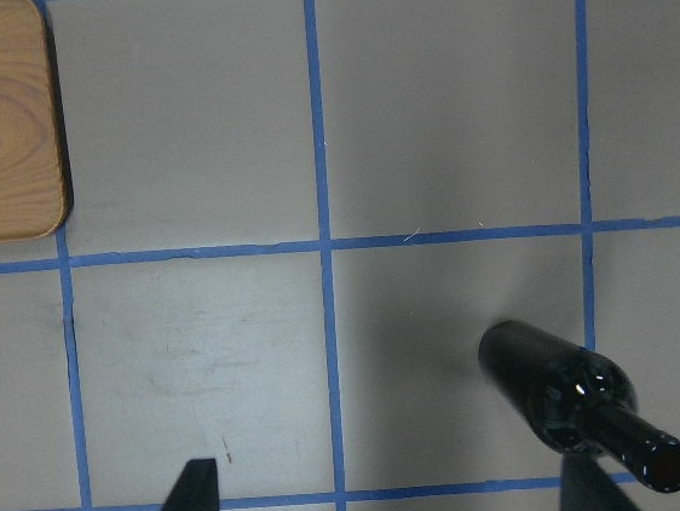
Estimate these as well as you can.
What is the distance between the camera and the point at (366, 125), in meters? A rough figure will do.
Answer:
I'd estimate 0.51 meters.
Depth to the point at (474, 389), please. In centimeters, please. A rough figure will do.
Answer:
Depth: 52 centimeters.
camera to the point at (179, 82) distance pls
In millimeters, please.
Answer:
Its depth is about 507 millimeters.
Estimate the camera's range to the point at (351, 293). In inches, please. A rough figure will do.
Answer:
The point at (351, 293) sits about 20 inches away.
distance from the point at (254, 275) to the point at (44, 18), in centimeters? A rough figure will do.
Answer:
About 30 centimeters apart.
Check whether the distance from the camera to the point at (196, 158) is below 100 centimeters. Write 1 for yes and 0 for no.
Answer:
1
